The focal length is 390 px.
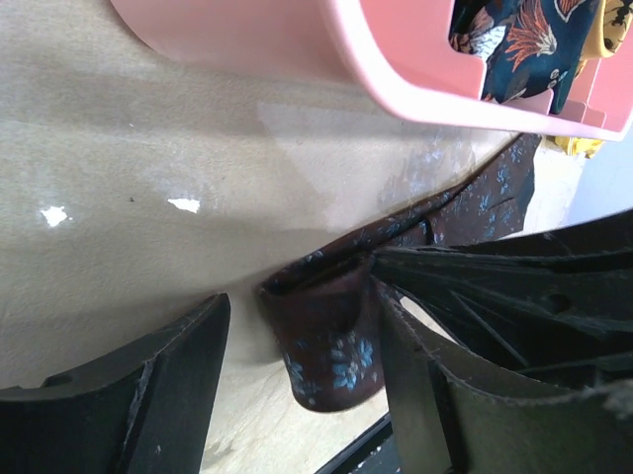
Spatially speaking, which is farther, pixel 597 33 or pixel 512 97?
pixel 597 33

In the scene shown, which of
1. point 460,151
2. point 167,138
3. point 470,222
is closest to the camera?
point 167,138

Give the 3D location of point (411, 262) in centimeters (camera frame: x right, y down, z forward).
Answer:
(4.0, 1.0, 17.4)

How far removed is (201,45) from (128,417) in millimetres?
74

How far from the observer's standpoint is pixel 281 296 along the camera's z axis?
15.3 centimetres

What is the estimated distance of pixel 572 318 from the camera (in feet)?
0.42

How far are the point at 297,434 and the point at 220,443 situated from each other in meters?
0.06

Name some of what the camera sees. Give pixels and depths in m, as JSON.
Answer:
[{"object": "pink box wall", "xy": [297, 39], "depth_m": 0.051}, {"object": "short upright roll", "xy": [336, 346], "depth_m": 0.157}]

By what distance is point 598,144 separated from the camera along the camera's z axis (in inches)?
20.23

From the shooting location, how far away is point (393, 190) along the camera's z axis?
0.726ft

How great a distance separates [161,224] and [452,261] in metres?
0.12

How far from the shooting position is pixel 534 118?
0.337 ft

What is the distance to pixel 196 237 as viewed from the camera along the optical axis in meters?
0.14

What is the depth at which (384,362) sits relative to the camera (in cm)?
13.1

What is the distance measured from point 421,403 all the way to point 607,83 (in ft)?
0.86

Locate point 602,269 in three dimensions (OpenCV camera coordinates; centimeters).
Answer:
(10.1, 1.0, 13.7)

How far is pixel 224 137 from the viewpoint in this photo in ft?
0.43

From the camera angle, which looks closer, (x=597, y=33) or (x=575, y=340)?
(x=575, y=340)
